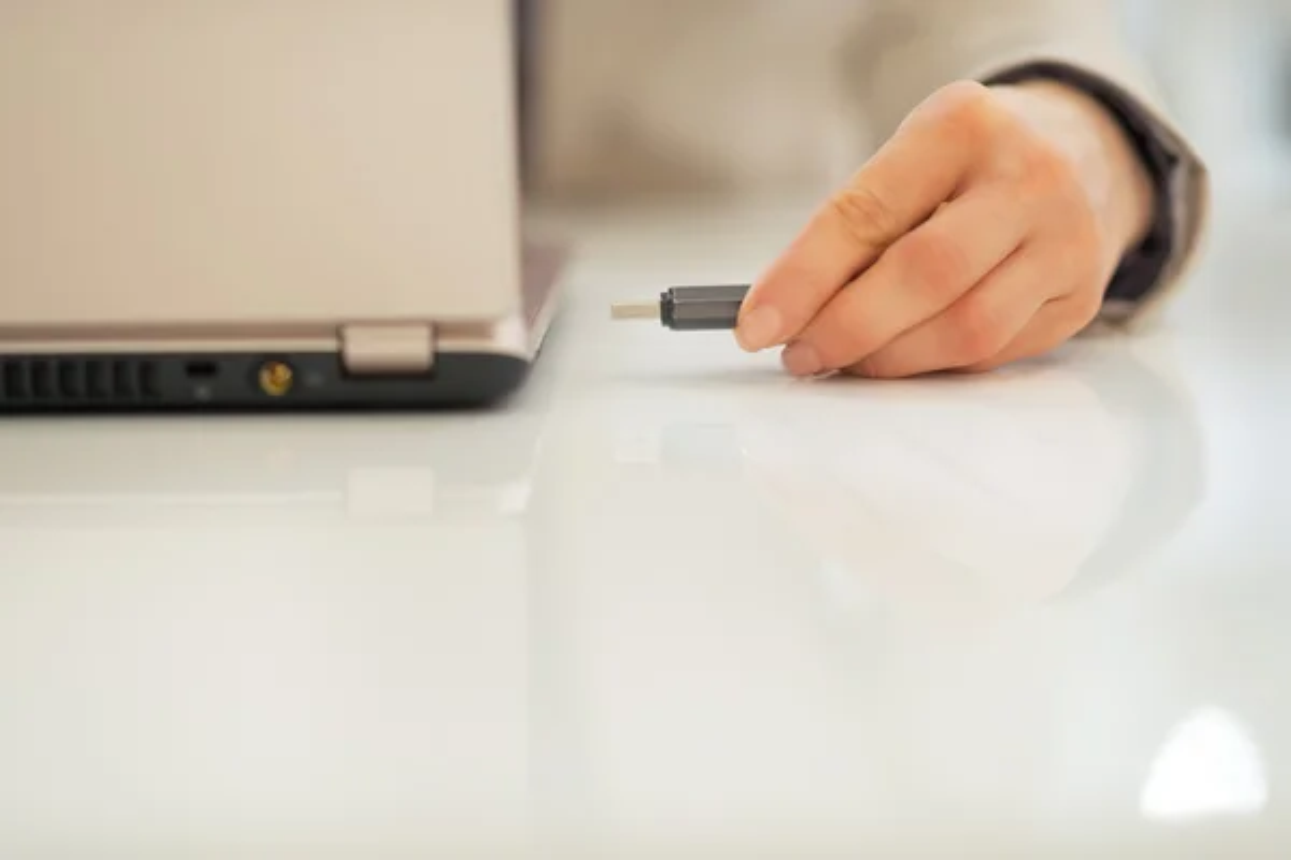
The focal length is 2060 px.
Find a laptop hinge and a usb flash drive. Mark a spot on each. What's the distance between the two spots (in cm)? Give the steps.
Laptop hinge: at (388, 349), depth ~ 51.1 cm
Usb flash drive: at (689, 308), depth ~ 56.6 cm
Offset across the image ~ 7.7 cm
Depth offset = 56.6 - 51.1 = 5.5 cm
Straight-line distance = sqrt(offset across the image**2 + depth offset**2) = sqrt(7.7**2 + 5.5**2) = 9.5 cm
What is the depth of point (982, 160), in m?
0.557
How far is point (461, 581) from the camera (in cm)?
42.2
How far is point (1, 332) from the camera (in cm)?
51.2
